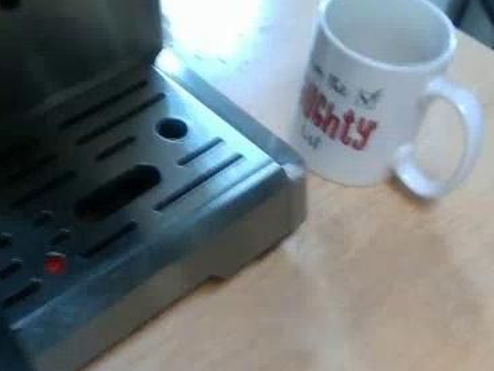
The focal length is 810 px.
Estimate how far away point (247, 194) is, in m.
0.428
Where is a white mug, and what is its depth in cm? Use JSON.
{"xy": [374, 113], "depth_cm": 46.7}
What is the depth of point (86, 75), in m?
0.461
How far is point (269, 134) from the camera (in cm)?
46.2
